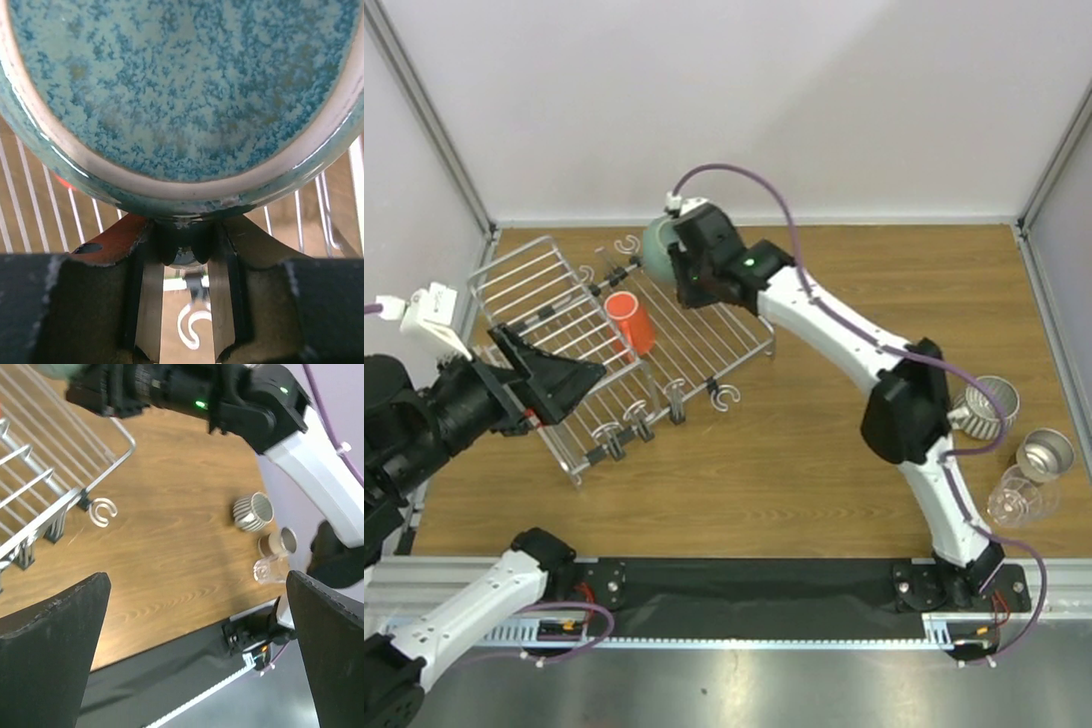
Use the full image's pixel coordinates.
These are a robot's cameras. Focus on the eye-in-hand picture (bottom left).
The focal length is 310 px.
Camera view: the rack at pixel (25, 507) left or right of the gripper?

Left.

